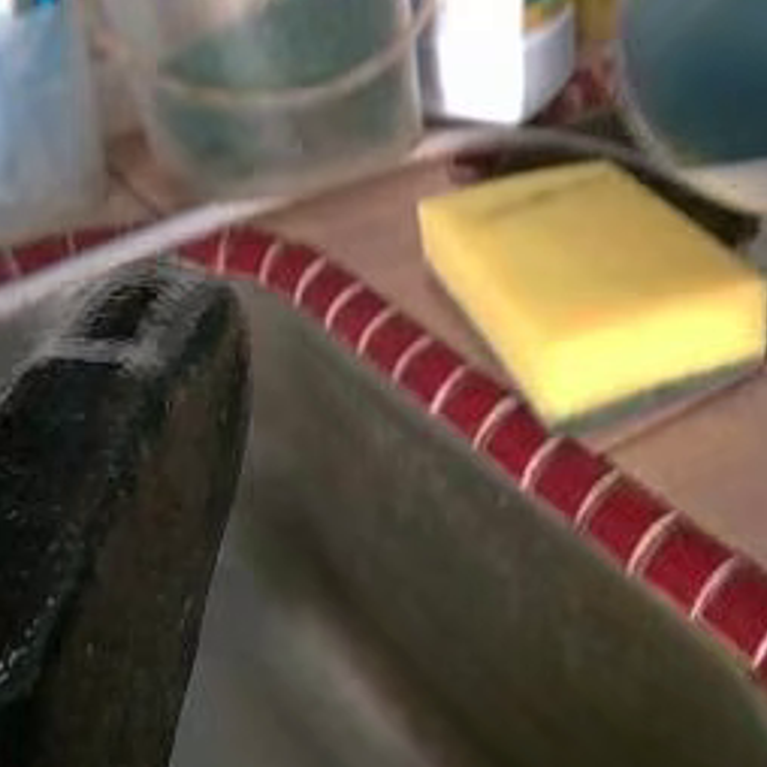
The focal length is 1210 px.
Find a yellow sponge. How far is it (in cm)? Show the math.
Pixel: (605, 300)
Opposite edges: (471, 319), (712, 240)
Size in pixels = sqrt((712 - 471)^2 + (319 - 240)^2) = 254 px
True size ≈ 7.3 cm
Depth = focal length * true size / size in pixels = 1210 * 7.3 / 254 = 34.8 cm
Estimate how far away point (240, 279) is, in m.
0.417
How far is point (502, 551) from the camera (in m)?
0.333
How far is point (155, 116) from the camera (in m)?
0.408
